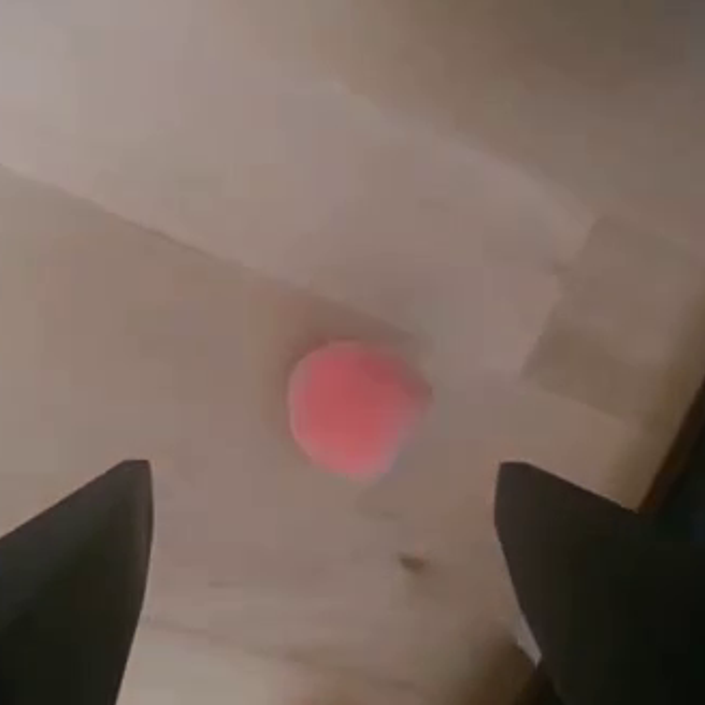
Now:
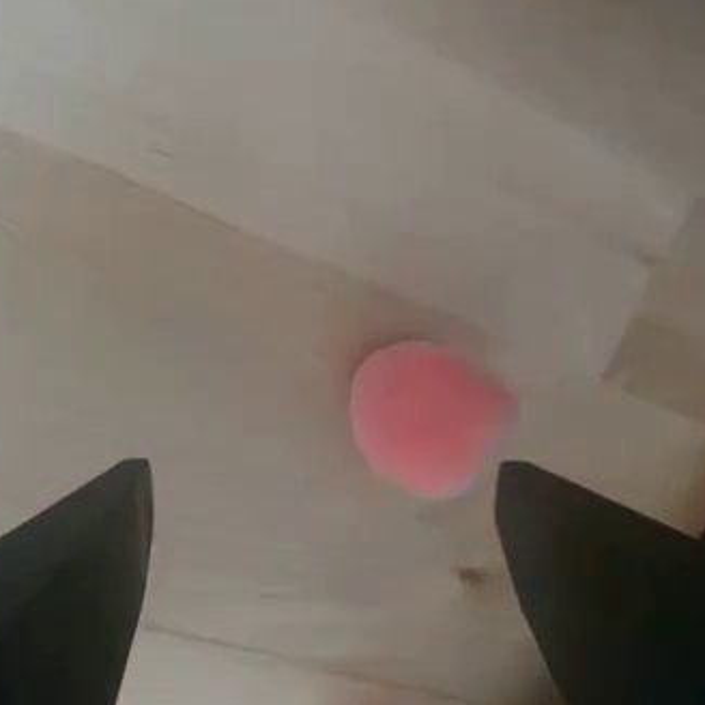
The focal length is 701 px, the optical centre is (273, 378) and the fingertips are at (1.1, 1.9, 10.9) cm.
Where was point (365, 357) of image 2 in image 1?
[301, 357]
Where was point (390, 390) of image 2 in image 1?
[323, 386]
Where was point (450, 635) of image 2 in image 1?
[397, 624]
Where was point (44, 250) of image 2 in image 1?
[26, 268]
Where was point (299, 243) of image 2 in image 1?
[243, 258]
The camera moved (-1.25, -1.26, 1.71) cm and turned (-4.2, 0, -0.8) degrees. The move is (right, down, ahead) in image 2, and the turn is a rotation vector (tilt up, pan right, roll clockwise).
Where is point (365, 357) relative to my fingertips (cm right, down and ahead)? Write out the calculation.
In image 1: (301, 357)
Lens distortion: small
Corrected for the turn = (301, 357) rotated by (4.2, 0, 0.8) degrees = (302, 306)
Parallax in x = 302 − 365 = -63 px
Pixels from centre = 302 − 273 = 29 px
Depth = (focal length × move right − pixels from centre × move ahead) ÷ parallax = (701 × (-1.25) − 29 × 1.71) ÷ (-63) = (-876.25 − 49.59) ÷ (-63) = -925.84 ÷ (-63) = 14.7 cm
Right of the camera = (x − centre x) × depth ÷ focal length = (365 − 273) × 14.7 ÷ 701 = 1.9 cm
Down from the camera = (y − centre y) × depth ÷ focal length = (357 − 378) × 14.7 ÷ 701 = -0.4 cm
Offset = (right, down, depth) − fingertips = (1.9, -0.4, 14.7) − (1.1, 1.9, 10.9) = (0.8, -2.3, 3.8) cm
Between the fingers? no
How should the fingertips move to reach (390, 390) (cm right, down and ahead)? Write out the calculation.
In image 1: (323, 386)
Lens distortion: small
Corrected for the turn = (323, 386) rotated by (4.2, 0, 0.8) degrees = (323, 335)
Parallax in x = 323 − 390 = -67 px
Pixels from centre = 323 − 273 = 50 px
Depth = (focal length × move right − pixels from centre × move ahead) ÷ parallax = (701 × (-1.25) − 50 × 1.71) ÷ (-67) = (-876.25 − 85.5) ÷ (-67) = -961.75 ÷ (-67) = 14.4 cm
Right of the camera = (x − centre x) × depth ÷ focal length = (390 − 273) × 14.4 ÷ 701 = 2.4 cm
Down from the camera = (y − centre y) × depth ÷ focal length = (390 − 378) × 14.4 ÷ 701 = 0.2 cm
Offset = (right, down, depth) − fingertips = (2.4, 0.2, 14.4) − (1.1, 1.9, 10.9) = (1.3, -1.7, 3.5) cm
Between the fingers? no
